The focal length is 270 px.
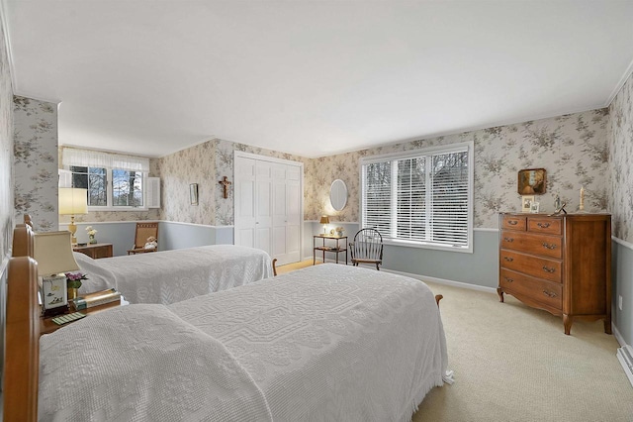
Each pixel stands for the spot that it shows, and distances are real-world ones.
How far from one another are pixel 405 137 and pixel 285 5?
11.2 ft

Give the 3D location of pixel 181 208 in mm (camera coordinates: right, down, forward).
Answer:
(-2779, -51, 5660)

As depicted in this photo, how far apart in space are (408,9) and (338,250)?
167 inches

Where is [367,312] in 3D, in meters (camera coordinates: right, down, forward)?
(0.27, 0.54, 1.45)

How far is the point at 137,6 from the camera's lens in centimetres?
167

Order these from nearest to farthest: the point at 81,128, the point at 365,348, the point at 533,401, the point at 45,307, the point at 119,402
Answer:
the point at 119,402 < the point at 365,348 < the point at 45,307 < the point at 533,401 < the point at 81,128

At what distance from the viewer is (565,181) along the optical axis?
11.5 ft

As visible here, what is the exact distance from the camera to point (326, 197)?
619 cm

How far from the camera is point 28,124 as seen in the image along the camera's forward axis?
301 cm

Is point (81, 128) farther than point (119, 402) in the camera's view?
Yes

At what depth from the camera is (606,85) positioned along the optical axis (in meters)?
2.76

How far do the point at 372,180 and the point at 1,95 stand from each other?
482cm

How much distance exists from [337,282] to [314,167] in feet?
15.7

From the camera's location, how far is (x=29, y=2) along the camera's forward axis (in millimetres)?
1642

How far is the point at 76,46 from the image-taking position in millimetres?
2084

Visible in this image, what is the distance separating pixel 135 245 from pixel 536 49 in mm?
7150

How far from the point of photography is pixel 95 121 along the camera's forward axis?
3.88 m

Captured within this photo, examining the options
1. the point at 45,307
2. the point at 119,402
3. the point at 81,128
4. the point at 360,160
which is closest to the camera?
the point at 119,402

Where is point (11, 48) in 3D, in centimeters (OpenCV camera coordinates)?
(-233, -124, 210)

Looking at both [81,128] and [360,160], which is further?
[360,160]

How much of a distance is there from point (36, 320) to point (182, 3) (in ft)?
5.88

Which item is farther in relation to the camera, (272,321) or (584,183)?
(584,183)

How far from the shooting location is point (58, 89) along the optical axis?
2.85 meters
